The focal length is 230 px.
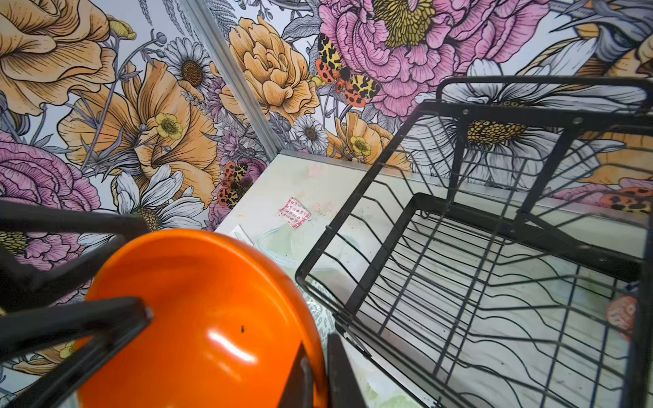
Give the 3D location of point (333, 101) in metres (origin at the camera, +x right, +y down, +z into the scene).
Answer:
(0.032, -0.261, 0.552)

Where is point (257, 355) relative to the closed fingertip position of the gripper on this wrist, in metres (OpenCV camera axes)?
(-0.032, 0.018, 0.027)

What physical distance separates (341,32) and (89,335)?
51.1 cm

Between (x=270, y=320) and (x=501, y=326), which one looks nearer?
(x=270, y=320)

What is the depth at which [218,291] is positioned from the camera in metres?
0.118

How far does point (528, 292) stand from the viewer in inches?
13.09

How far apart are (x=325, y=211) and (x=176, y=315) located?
0.469 meters

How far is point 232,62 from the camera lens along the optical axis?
636 millimetres

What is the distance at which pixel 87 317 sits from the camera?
0.076 metres

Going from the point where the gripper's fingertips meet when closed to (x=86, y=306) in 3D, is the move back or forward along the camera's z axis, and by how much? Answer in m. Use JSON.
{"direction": "back", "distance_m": 0.017}

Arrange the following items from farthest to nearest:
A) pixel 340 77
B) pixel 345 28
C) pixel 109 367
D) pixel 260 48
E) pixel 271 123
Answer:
pixel 271 123, pixel 260 48, pixel 340 77, pixel 345 28, pixel 109 367

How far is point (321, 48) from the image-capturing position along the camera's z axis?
18.42 inches

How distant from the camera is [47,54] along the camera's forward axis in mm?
404

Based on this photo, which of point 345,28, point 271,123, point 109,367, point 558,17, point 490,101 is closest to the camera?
point 109,367

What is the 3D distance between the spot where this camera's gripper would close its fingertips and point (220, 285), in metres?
0.057

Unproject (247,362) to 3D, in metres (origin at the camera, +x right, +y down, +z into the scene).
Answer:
(-0.039, 0.073, 0.123)

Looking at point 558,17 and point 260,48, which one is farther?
point 260,48

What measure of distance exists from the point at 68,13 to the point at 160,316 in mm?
611

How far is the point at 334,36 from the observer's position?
1.432 feet

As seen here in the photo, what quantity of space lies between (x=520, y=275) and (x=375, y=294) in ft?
0.723

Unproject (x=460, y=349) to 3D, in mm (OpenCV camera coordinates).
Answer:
(198, 174, 321)

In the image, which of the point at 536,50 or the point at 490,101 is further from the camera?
the point at 490,101

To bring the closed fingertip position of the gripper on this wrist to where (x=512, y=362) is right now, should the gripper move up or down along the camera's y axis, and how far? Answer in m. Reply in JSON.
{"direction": "down", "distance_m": 0.128}

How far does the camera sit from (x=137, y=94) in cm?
51.3

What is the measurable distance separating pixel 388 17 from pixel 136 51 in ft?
1.717

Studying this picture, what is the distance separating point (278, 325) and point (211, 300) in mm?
38

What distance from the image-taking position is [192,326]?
0.400 ft
